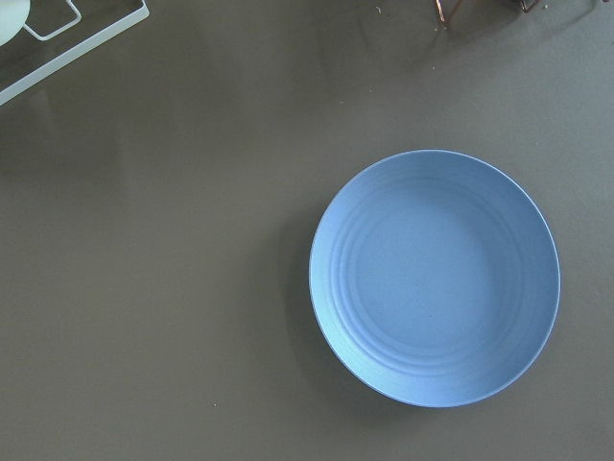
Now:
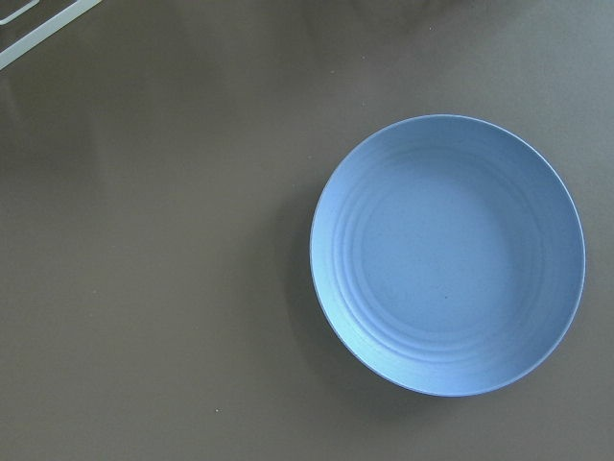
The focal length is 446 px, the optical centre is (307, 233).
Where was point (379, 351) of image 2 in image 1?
[366, 361]
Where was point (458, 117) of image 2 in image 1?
[452, 153]
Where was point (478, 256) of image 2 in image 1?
[463, 281]
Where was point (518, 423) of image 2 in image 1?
[490, 436]
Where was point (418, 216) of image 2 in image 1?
[411, 240]
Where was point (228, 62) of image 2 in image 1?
[247, 88]
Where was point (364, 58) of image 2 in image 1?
[371, 91]
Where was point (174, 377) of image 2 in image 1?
[178, 373]
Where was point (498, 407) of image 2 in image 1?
[472, 420]
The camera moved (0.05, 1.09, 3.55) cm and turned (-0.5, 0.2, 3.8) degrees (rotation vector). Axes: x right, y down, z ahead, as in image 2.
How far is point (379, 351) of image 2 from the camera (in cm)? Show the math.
Same point in image 1: (366, 361)
Lens distortion: small
Without the rotation = (366, 361) rotated by (0.5, -0.2, -3.8) degrees = (372, 353)
Disparity in x = 372 - 379 = -7 px, too small to triangulate
Estimated depth ≈ 35.9 cm
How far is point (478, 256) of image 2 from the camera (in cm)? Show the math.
Same point in image 1: (463, 281)
Lens distortion: small
Without the rotation = (463, 281) rotated by (0.5, -0.2, -3.8) degrees = (464, 267)
Disparity in x = 464 - 478 = -14 px
Pixels from centre = 464 - 307 = 157 px
Depth = (focal length * move right - pixels from centre * move ahead) / disparity = (446 * 0.05 - 157 * 3.55) / (-14) = (22.3 - 557.35) / (-14) = -535.05 / (-14) = 38.2 cm
